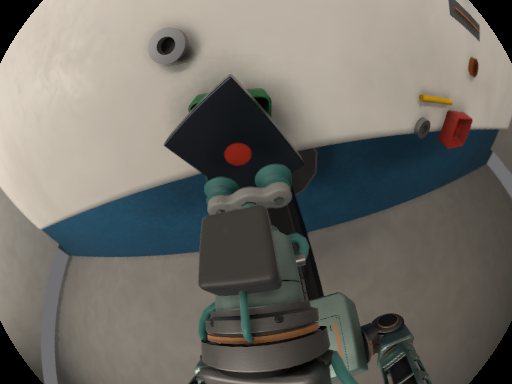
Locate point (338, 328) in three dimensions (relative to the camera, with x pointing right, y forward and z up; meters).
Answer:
(0.202, 0.295, -0.334)

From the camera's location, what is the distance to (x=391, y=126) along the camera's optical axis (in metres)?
0.205

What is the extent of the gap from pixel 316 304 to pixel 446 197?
3.322 m

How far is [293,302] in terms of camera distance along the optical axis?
0.231 feet

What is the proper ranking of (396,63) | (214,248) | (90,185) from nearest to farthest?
1. (214,248)
2. (396,63)
3. (90,185)

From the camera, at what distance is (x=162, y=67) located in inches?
5.12

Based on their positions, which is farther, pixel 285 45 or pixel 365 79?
pixel 365 79

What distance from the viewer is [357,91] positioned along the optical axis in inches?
6.60

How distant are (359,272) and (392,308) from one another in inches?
24.08

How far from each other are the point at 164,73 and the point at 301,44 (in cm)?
14.7

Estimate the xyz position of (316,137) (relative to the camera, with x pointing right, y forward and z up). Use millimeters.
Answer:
(83, 218, 74)

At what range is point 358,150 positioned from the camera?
1.151 m

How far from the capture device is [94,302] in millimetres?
1656

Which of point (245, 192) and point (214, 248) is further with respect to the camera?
point (245, 192)

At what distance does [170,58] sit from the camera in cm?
11.7

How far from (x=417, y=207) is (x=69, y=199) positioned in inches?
126.03

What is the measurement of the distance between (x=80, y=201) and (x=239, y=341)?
0.444 metres

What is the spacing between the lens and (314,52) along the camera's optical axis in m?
0.135

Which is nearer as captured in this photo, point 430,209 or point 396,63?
point 396,63

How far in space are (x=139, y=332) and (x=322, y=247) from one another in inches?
105.19

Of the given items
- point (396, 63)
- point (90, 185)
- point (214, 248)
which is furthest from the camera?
point (90, 185)

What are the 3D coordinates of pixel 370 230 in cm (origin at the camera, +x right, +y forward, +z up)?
(142.4, 178.6, -47.9)

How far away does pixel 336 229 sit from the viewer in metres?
1.926
